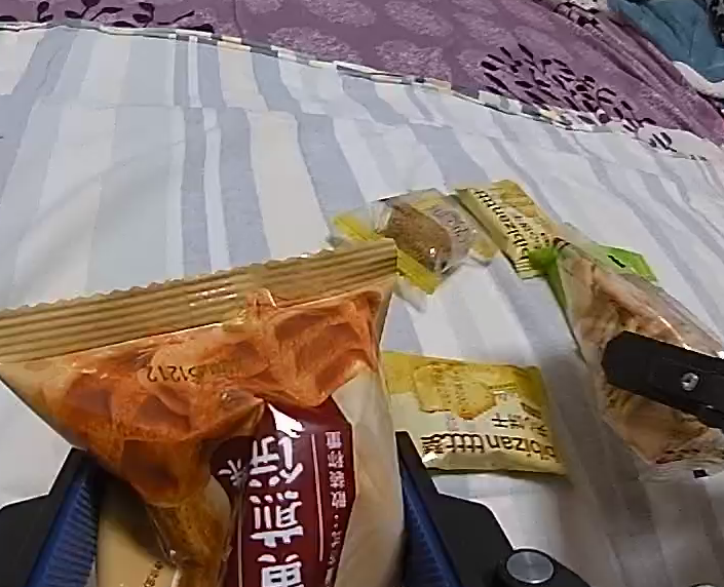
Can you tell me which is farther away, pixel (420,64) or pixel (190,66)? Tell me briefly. Farther: pixel (420,64)
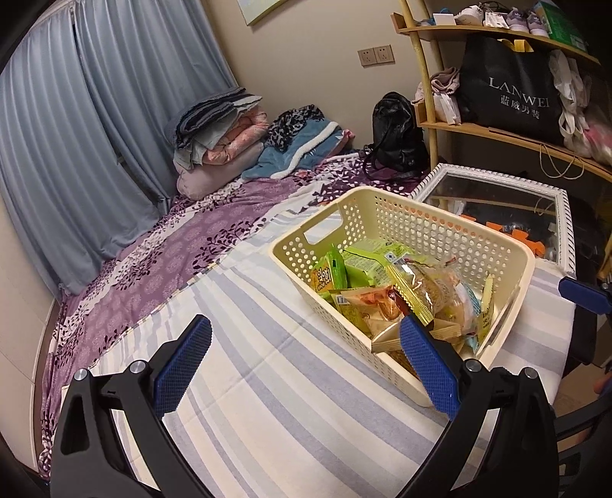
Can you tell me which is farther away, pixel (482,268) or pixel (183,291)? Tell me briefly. Farther: pixel (183,291)
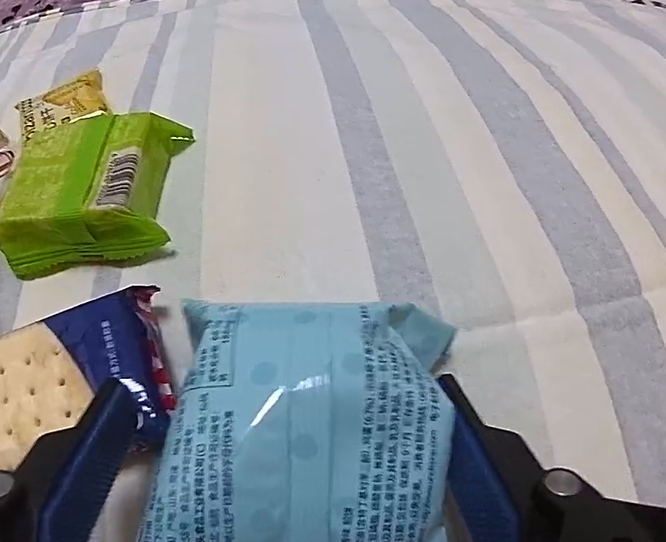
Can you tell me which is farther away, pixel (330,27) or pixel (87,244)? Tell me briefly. Farther: pixel (330,27)
